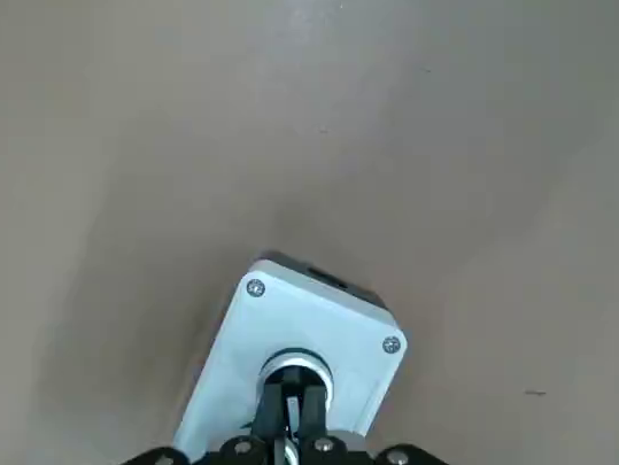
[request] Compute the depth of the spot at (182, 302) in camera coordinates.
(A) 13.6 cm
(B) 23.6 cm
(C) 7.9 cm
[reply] B
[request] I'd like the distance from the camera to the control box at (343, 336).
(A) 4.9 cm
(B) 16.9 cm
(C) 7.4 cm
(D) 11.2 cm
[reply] B
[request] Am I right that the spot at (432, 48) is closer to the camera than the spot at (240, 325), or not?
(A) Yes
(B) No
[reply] B
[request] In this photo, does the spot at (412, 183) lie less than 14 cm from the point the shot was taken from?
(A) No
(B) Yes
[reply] A
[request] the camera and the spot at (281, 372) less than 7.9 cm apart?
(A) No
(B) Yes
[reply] A
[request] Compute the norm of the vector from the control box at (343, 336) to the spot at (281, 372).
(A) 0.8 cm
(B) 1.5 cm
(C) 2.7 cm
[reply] C
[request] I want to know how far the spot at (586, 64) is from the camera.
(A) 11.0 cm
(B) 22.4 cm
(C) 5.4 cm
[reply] B
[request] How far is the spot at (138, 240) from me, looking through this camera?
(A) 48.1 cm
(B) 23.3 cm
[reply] B
